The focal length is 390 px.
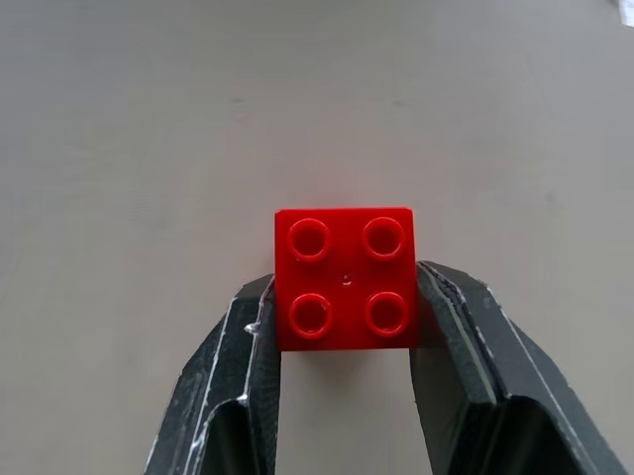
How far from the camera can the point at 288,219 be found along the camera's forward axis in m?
0.086

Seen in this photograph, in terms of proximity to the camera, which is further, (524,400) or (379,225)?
(379,225)

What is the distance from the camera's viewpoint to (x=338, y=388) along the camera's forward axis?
0.293 feet

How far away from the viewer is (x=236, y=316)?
74mm

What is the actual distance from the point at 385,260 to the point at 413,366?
0.086 feet

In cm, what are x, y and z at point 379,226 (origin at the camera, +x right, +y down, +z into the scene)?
(1.4, -0.3, 8.5)

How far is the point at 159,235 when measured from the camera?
0.111 meters

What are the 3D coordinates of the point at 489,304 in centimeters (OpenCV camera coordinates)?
(3.2, 1.2, 7.0)

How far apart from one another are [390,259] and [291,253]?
2.1 centimetres

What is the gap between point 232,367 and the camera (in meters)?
0.063

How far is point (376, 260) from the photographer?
85 millimetres

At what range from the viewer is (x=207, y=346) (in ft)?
0.222

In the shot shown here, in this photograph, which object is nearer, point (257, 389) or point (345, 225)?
point (257, 389)

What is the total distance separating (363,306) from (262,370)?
2.8 cm

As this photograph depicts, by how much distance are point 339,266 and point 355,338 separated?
0.052 ft

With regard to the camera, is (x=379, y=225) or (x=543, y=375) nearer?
(x=543, y=375)

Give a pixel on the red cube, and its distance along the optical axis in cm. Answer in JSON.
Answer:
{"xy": [346, 278], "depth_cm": 8.4}

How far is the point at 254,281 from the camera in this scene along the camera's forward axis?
90 millimetres
